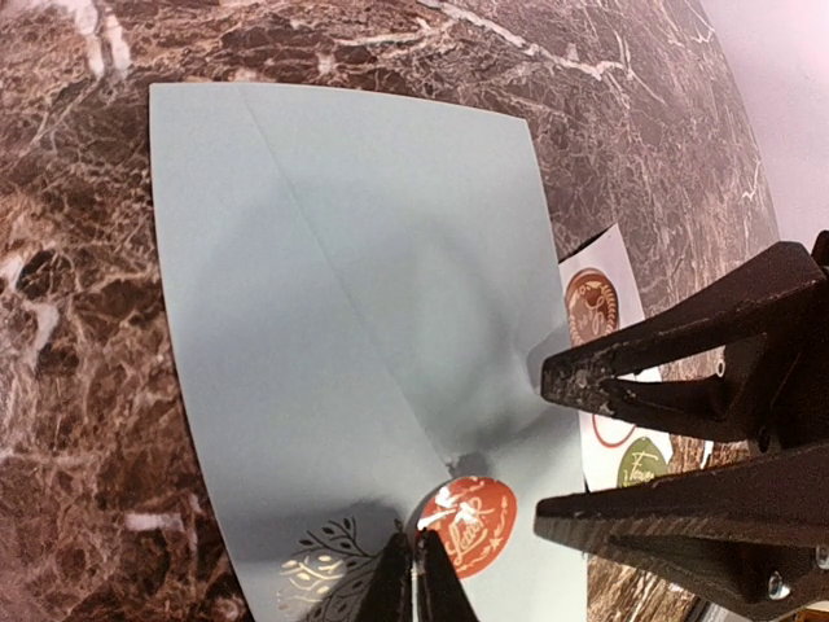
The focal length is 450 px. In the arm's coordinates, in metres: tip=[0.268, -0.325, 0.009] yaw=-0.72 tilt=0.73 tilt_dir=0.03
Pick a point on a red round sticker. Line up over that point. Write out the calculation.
Red round sticker: pixel (473, 511)
Spot straight below the gripper: (402, 540)
Error right in the image ≈ 0.018 m
Error up in the image ≈ 0.005 m
Image right, in the arm's axes = (cos(yaw), sin(yaw)) = (cos(-0.72), sin(-0.72)) = (0.752, -0.659)
Image up, in the arm's axes = (-sin(yaw), cos(yaw)) = (0.659, 0.752)
Move = error right × image right + error up × image up = 0.018 × (0.752, -0.659) + 0.005 × (0.659, 0.752) = (0.017, -0.008) m
Goal = tip + move = (0.268, -0.325) + (0.017, -0.008) = (0.285, -0.333) m
Distance to move = √(0.017² + (-0.008)²) = 0.019 m
Lined up already (within 0.02 m)? 0.019 < 0.02, so yes
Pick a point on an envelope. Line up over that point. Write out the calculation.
Envelope: pixel (358, 253)
Spot straight below the gripper: (402, 540)
Error right in the image ≈ -0.009 m
Error up in the image ≈ 0.066 m
Image right, in the arm's axes = (cos(yaw), sin(yaw)) = (cos(-0.72), sin(-0.72)) = (0.752, -0.659)
Image up, in the arm's axes = (-sin(yaw), cos(yaw)) = (0.659, 0.752)
Move = error right × image right + error up × image up = -0.009 × (0.752, -0.659) + 0.066 × (0.659, 0.752) = (0.037, 0.056) m
Goal = tip + move = (0.268, -0.325) + (0.037, 0.056) = (0.305, -0.269) m
Distance to move = √(0.037² + 0.056²) = 0.067 m
Lined up already (within 0.02 m)? 0.067 ≥ 0.02, so no
